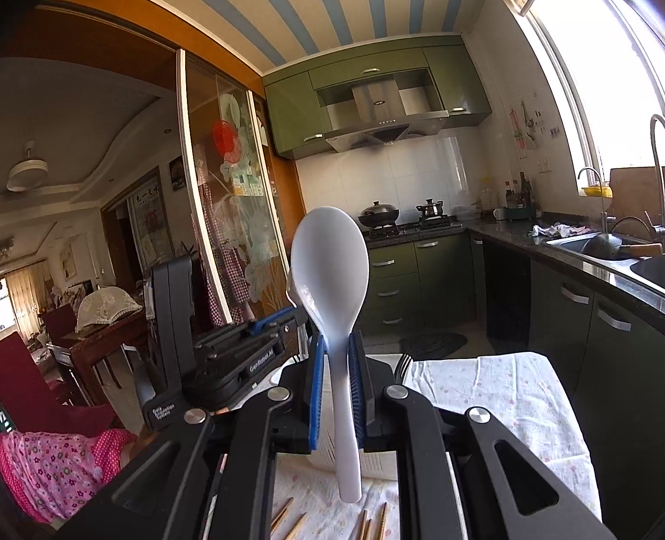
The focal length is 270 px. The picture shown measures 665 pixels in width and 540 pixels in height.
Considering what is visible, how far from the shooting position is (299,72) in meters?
1.758

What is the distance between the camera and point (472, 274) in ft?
5.629

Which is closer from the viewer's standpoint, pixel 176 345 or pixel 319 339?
pixel 319 339

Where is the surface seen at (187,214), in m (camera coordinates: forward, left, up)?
(2.713, 1.661, 0.646)

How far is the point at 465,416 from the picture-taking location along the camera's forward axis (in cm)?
6.6

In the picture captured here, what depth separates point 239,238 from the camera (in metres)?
1.405

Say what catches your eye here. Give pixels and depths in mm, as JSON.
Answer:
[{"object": "white flowered cloth", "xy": [500, 408], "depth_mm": 302}, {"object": "holder", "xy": [378, 467], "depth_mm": 243}, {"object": "white spoon", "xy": [330, 273], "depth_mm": 122}]

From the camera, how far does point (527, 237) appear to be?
0.935 metres

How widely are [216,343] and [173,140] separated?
10.789 feet

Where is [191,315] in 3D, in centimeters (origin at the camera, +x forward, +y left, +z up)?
(15.7, 9.3, -2.9)

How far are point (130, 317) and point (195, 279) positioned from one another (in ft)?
1.851

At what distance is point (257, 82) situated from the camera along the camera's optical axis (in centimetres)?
174.7

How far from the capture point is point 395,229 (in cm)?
199.3

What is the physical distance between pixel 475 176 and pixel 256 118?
74.23 inches

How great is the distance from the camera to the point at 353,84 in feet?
5.794

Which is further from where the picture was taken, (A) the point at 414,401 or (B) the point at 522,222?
(B) the point at 522,222

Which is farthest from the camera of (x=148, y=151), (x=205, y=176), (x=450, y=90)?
(x=148, y=151)

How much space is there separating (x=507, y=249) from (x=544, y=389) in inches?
35.70
